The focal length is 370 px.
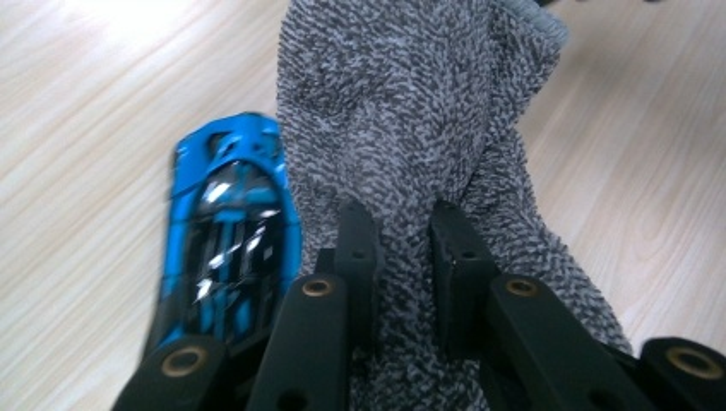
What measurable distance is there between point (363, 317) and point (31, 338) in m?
0.187

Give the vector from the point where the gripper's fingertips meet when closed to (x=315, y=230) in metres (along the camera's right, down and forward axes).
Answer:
(-0.023, 0.000, -0.014)

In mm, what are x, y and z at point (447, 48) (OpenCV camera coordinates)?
(21, -37, 89)

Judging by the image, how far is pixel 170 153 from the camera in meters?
0.202

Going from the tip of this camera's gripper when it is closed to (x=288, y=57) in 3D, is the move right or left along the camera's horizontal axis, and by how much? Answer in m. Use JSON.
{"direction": "left", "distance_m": 0.030}

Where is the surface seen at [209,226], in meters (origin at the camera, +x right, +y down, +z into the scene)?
(-0.067, 0.010, 0.163)

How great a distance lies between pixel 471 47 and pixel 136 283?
18.3 centimetres

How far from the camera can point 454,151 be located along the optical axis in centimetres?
8.7

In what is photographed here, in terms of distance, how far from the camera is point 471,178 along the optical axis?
0.318 feet

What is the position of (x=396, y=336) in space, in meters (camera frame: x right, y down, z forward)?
(0.008, 0.028, 0.080)

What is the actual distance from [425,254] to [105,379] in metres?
0.172

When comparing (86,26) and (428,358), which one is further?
(86,26)

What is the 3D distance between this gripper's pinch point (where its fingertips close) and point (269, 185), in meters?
0.086

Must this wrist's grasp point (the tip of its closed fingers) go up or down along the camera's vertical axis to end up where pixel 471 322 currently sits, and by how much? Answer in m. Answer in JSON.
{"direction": "down", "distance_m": 0.017}

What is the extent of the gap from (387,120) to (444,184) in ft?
0.065

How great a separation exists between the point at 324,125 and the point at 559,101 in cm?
20.1

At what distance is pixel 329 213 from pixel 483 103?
0.157 ft

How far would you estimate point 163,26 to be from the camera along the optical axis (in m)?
0.225

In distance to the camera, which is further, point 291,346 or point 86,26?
point 86,26

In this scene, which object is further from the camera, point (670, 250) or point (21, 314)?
point (670, 250)

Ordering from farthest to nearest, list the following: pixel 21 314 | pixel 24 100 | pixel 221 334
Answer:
pixel 24 100 > pixel 21 314 > pixel 221 334

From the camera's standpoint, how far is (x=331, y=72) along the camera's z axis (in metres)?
0.094

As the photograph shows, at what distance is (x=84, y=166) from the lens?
0.643 feet

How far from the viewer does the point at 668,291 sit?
207mm

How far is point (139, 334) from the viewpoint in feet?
0.577

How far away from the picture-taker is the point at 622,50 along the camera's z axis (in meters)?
0.254

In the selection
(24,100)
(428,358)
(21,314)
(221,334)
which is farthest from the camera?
(24,100)
